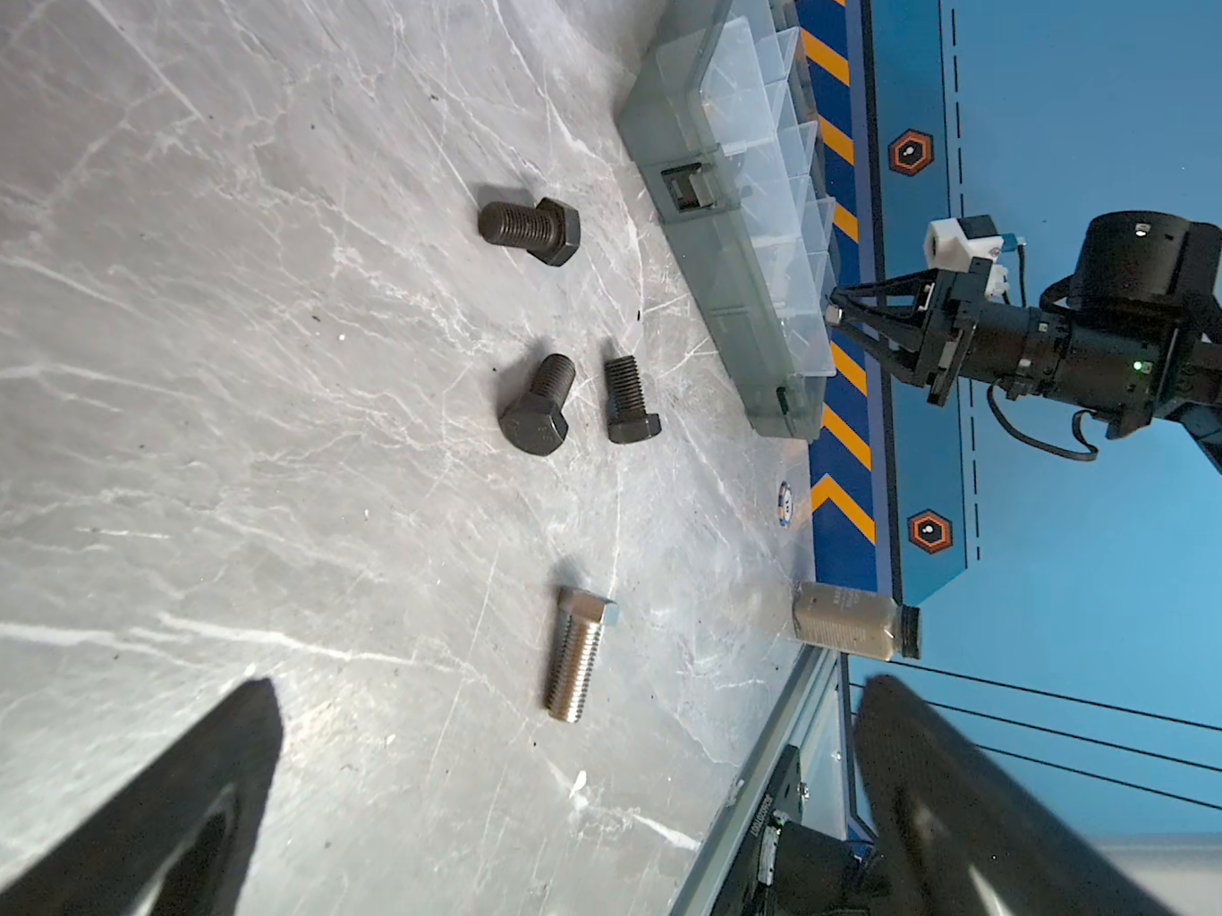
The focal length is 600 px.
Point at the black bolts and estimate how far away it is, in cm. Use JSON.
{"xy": [530, 233], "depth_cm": 23.7}
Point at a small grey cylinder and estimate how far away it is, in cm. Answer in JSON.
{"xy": [852, 623], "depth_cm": 56.1}
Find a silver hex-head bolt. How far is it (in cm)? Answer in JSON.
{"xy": [577, 651], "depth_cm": 26.2}
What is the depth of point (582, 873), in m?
0.283
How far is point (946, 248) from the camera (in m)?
0.496
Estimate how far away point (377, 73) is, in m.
0.199
